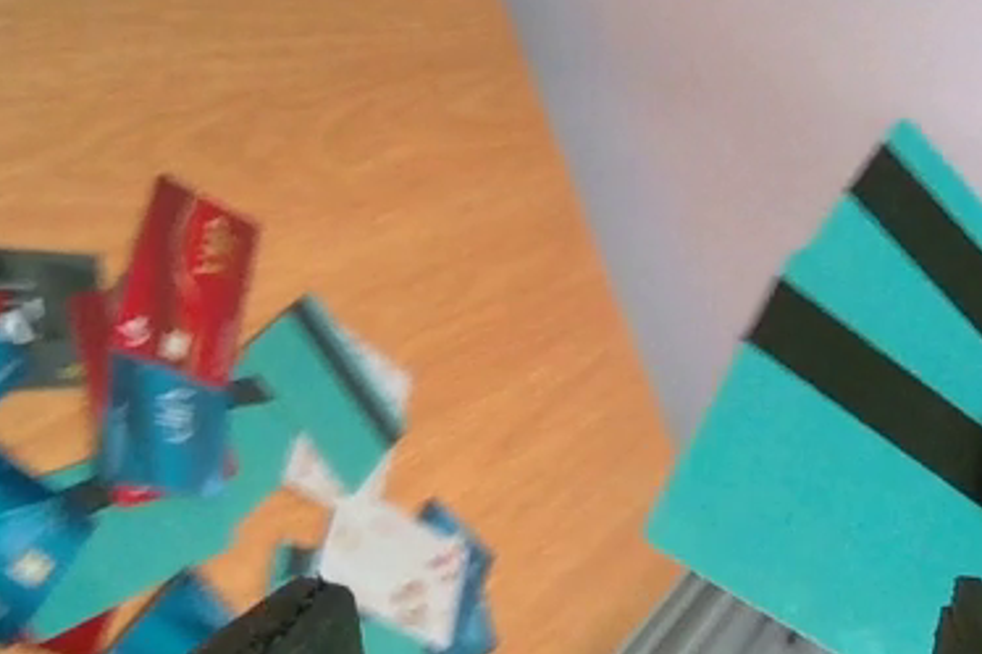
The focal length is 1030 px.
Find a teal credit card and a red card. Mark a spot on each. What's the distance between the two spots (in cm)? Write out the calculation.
Teal credit card: at (907, 340), depth ~ 17.9 cm
Red card: at (185, 287), depth ~ 43.9 cm
Difference in the image plane ~ 24.2 cm
Depth difference = 43.9 - 17.9 = 26.0 cm
Distance = sqrt(difference in the image plane**2 + depth difference**2) = sqrt(24.2**2 + 26.0**2) = 35.5 cm
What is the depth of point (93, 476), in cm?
38.3
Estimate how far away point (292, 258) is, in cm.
49.3
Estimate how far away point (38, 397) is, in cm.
37.4
